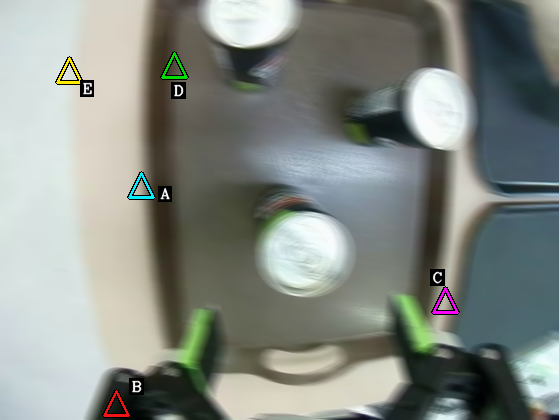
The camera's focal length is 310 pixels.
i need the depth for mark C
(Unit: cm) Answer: 35.2 centimeters.
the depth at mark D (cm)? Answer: 24.9 centimeters.
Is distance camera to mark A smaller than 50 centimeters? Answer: Yes.
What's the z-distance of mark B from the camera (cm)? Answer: 7.5 centimeters.
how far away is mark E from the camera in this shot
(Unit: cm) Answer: 23.4 centimeters.
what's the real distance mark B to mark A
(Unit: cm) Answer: 23.5 centimeters.
